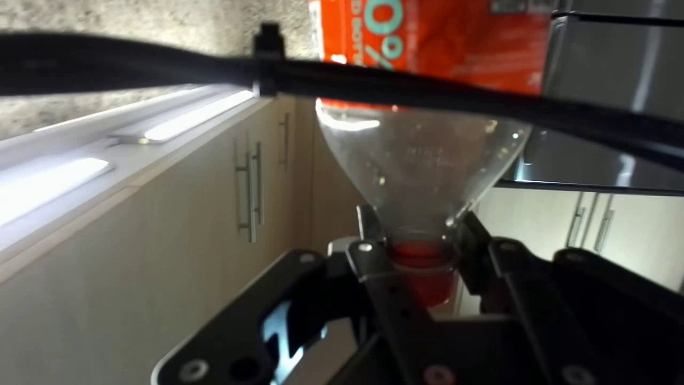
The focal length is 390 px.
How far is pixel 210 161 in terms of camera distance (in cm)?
64.2

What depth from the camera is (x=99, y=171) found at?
1.989 ft

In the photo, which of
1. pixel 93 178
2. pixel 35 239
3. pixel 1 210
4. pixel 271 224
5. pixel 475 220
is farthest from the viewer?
pixel 271 224

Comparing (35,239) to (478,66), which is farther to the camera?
(35,239)

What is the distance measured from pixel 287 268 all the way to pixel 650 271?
185.7cm

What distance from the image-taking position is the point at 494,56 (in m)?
0.10

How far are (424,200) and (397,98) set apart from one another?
44 mm

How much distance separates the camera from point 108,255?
0.37m

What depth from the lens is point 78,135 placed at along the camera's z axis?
2.379ft

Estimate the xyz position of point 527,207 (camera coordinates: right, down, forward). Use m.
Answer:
(0.696, 0.054, 1.490)

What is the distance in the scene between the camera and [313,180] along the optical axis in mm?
1773

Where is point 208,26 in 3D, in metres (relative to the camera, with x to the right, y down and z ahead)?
(-0.484, -0.595, 1.395)

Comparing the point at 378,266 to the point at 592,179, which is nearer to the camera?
the point at 378,266

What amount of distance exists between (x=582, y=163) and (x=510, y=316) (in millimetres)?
1400

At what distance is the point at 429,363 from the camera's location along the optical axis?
0.07m

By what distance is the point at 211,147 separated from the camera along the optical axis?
64.5cm

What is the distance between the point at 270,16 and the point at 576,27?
4.158 feet

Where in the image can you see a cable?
(347, 79)
